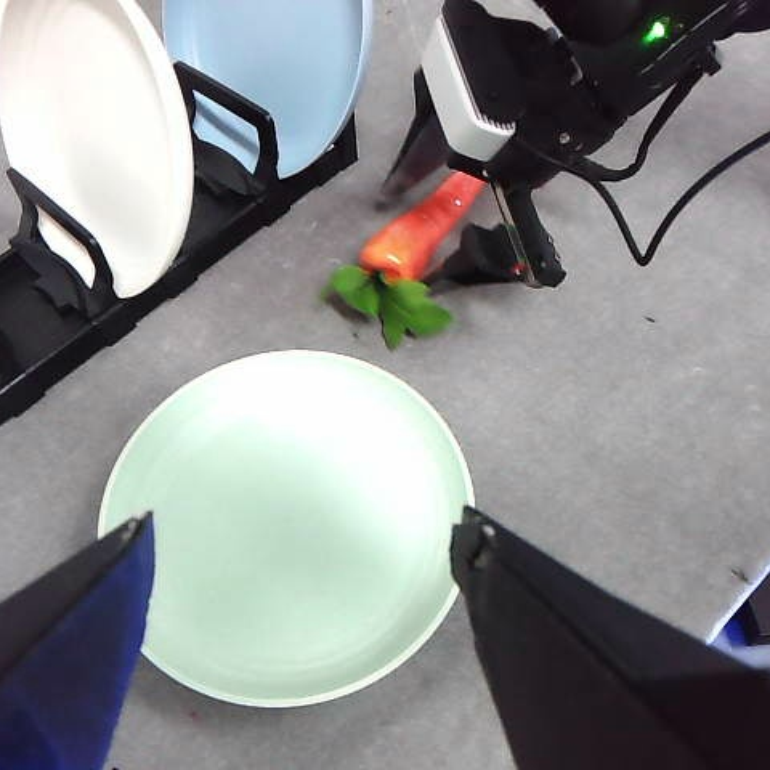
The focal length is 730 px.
range to the green plate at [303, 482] from gripper tips (centimetres) ... 28.3
gripper tip distance to the carrot at [400, 252] (centimetres) ... 34.2
